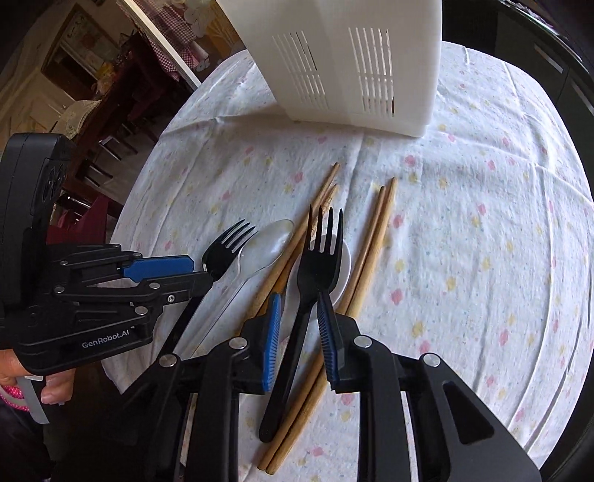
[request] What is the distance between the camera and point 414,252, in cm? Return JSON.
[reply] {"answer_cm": 13}
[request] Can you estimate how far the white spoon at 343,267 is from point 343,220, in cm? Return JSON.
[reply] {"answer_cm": 3}
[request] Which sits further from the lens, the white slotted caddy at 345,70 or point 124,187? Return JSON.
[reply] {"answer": "point 124,187"}
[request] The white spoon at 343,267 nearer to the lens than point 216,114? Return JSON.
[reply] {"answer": true}
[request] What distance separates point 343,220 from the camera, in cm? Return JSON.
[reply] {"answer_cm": 15}
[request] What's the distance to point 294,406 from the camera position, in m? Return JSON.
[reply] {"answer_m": 0.12}
